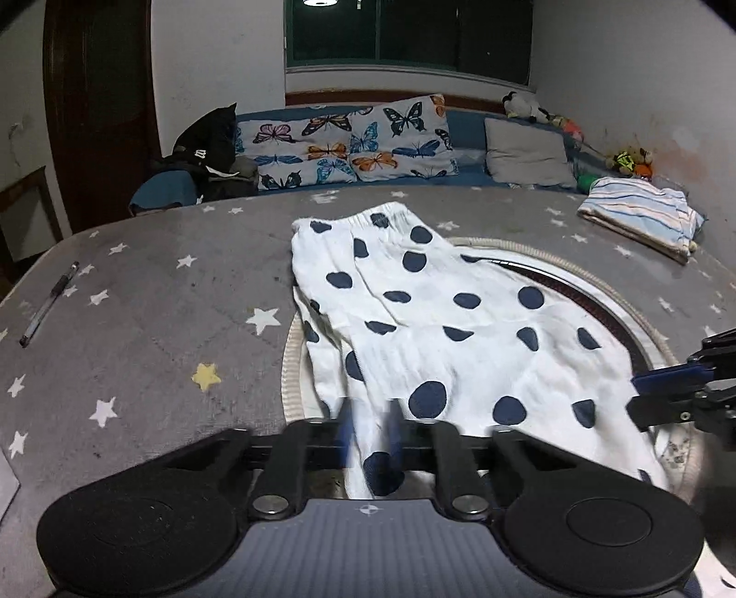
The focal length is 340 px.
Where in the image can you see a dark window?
(409,32)

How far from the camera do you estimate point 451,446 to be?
8.4 centimetres

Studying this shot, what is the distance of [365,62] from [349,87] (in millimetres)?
283

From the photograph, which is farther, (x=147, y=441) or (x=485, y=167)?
(x=485, y=167)

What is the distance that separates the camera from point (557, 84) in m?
1.804

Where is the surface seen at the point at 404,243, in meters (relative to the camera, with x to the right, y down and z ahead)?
(0.028, -0.065, 0.272)

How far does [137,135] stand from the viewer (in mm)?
1388

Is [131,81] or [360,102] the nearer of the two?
[131,81]

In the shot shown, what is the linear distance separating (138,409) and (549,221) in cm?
47.6

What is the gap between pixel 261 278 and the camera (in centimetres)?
27.2

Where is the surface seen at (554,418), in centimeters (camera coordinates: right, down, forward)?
(9.3, 4.8, 15.0)

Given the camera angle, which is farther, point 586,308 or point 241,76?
point 241,76

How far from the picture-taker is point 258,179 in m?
1.375

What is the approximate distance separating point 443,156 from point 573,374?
1.744m

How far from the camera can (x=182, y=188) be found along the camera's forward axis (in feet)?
3.427

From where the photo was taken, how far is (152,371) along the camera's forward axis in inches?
7.56

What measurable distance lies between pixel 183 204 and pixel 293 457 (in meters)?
1.246

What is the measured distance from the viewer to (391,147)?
61.87 inches
